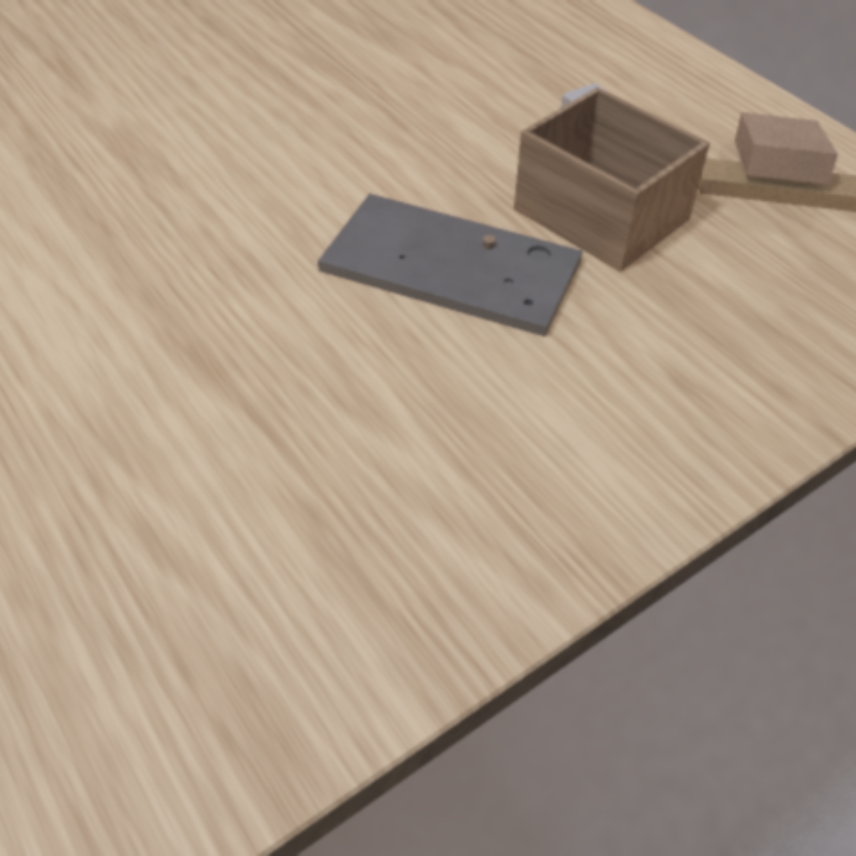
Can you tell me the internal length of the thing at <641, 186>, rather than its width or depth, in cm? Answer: roughly 9.7 cm
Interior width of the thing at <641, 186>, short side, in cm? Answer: roughly 8.3 cm
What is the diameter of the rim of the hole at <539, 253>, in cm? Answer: roughly 1.8 cm
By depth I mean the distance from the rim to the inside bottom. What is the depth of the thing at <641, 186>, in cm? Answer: roughly 6.5 cm
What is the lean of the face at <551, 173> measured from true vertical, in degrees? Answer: roughly 0°
